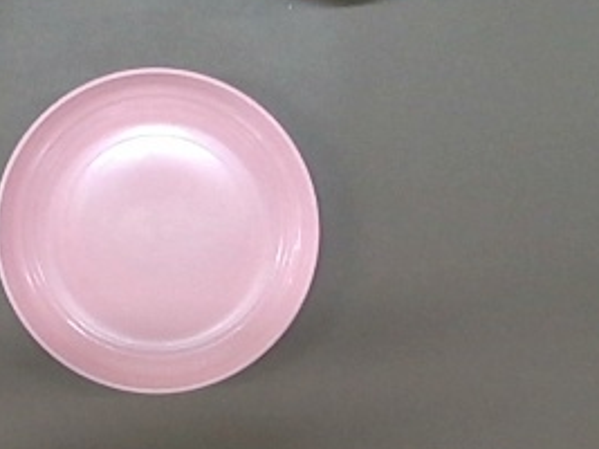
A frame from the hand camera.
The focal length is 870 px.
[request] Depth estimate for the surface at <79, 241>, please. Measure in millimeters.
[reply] About 535 mm.
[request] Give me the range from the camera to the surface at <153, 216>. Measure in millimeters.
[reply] About 541 mm.
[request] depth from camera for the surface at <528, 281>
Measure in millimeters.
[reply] About 585 mm.
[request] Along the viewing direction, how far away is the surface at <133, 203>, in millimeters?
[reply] About 539 mm.
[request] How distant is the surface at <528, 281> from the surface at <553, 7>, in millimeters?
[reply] About 169 mm.
